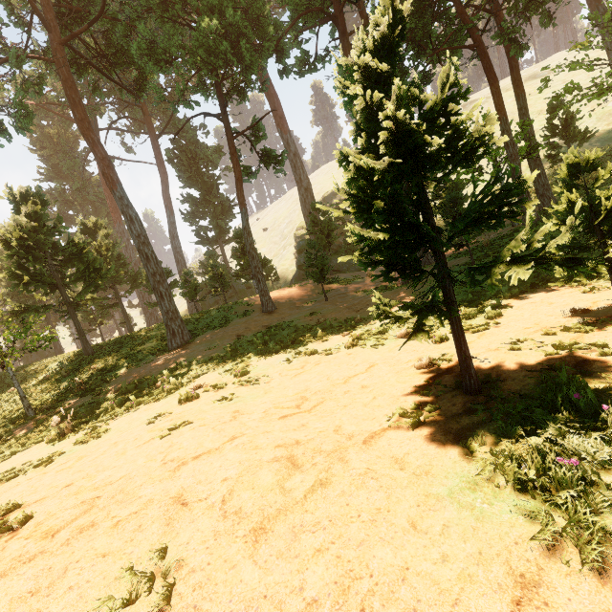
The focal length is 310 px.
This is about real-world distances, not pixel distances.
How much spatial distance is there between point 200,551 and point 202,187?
130 feet

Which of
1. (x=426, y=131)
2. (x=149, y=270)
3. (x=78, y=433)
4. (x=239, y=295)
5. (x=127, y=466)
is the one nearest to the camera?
(x=426, y=131)

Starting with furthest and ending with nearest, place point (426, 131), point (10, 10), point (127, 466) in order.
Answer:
point (10, 10) > point (127, 466) > point (426, 131)

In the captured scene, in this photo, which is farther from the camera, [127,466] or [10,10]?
[10,10]

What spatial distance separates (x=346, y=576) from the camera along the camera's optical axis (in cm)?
268

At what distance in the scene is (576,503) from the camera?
105 inches

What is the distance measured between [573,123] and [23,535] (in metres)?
34.9

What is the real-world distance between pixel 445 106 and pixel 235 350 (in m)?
12.0

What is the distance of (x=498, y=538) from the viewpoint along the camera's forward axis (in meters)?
2.66

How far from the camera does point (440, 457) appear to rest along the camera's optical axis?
3896 mm

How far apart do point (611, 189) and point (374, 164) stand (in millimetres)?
5714

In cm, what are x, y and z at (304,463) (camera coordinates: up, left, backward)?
(-220, 2, -428)

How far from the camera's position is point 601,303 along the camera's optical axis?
772 cm

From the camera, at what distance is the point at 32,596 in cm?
307

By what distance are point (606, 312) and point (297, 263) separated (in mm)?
24765

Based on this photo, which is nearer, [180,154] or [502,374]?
[502,374]

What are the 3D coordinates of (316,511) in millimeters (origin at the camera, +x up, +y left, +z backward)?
(-2291, -123, -3418)

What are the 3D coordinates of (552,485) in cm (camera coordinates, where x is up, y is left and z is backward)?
(-177, -244, -303)

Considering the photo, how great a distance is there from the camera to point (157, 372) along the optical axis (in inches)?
552

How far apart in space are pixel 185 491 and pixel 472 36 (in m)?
23.9

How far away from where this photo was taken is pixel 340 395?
688 centimetres

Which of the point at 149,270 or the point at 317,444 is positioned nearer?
the point at 317,444

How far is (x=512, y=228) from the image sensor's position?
807 inches
